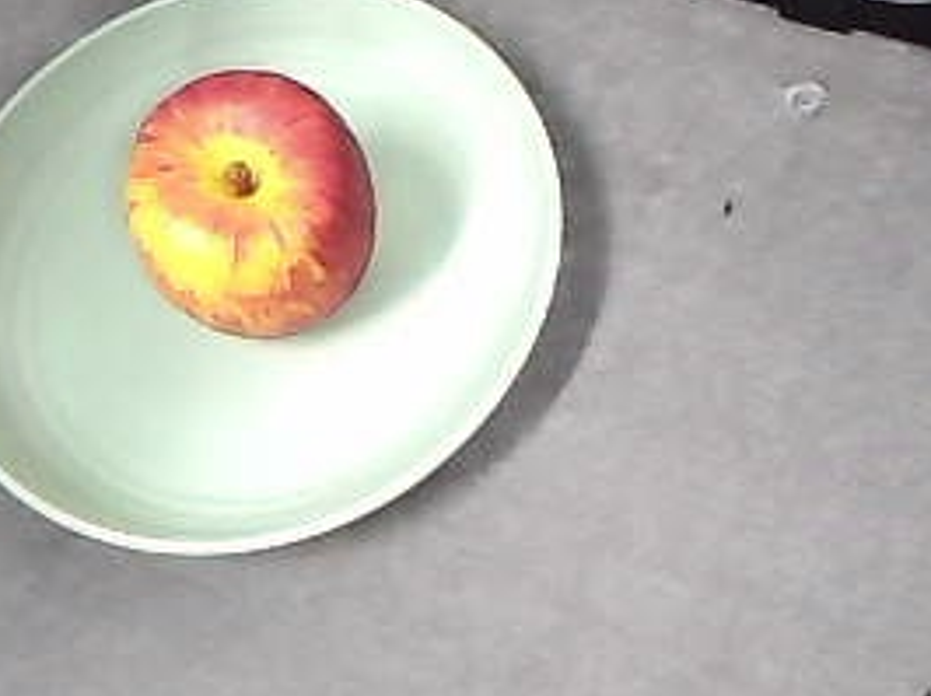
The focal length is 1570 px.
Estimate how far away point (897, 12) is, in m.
0.483
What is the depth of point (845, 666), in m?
0.430
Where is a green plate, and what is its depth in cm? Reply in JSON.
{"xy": [166, 435], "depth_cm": 47.8}
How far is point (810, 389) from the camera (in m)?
0.460
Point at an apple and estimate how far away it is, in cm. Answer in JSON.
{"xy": [246, 183], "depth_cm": 44.7}
